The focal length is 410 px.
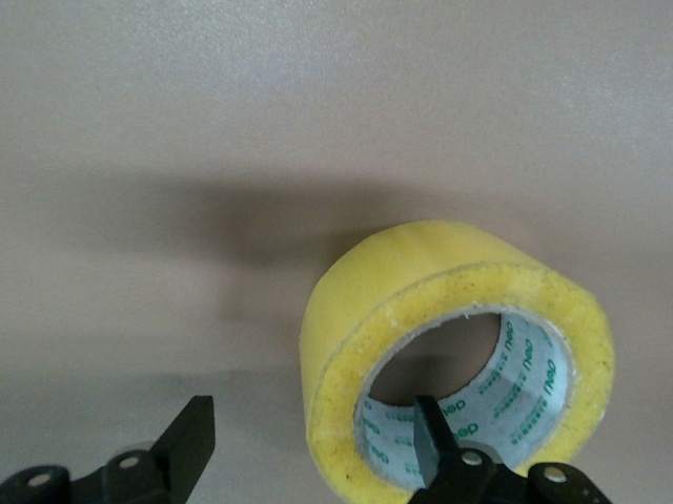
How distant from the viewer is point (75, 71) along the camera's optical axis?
4.75 inches

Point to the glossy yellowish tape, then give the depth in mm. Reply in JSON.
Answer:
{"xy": [421, 273], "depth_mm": 116}

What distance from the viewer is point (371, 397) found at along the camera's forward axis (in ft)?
0.579

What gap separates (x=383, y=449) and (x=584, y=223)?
12.1cm

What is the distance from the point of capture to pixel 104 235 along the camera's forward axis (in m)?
0.138

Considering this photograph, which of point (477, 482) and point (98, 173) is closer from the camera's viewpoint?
point (477, 482)

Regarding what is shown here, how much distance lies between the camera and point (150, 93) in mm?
126

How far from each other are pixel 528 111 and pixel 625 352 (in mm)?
129

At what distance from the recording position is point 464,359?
17.8 cm

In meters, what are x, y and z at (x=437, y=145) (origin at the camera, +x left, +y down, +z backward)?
(-0.035, -0.040, -0.145)

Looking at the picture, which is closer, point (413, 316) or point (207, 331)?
point (413, 316)

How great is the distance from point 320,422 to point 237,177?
0.276 ft

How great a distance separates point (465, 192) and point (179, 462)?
0.132 meters

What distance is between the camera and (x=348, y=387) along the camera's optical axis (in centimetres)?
12.0

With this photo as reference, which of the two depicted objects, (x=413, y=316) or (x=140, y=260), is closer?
(x=413, y=316)

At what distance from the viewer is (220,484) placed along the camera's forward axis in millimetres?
183

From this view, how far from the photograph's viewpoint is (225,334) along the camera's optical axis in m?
0.158

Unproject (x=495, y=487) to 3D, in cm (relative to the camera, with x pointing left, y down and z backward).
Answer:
(-3.9, 5.8, -10.1)
